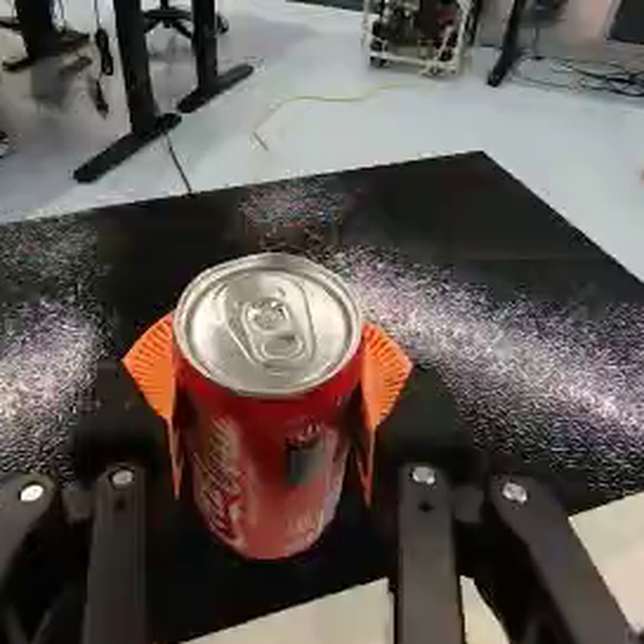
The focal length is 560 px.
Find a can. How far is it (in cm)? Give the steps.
Position in the image: (265, 322)
Edge pixels: (194, 405), (345, 405)
Size in the image = 345 − 194 = 151 px
True size ≈ 4.2 cm
Distance from the camera = focal length × true size / size in the image = 560 × 4.2 / 151 = 15.6 cm
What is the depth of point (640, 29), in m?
2.92
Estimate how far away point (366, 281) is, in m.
0.41
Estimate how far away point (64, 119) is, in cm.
241.6
